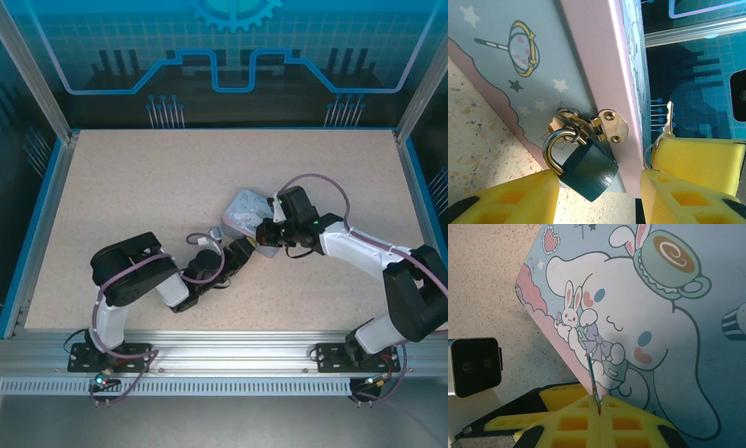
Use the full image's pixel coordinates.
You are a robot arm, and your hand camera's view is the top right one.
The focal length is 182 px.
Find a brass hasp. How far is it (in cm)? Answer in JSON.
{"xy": [608, 126], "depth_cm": 8.4}
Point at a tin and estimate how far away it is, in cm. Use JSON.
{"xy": [509, 70], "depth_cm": 7.6}
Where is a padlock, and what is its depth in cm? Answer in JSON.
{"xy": [588, 170], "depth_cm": 8.9}
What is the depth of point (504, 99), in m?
0.09
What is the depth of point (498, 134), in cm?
10.0
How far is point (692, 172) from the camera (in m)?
0.09
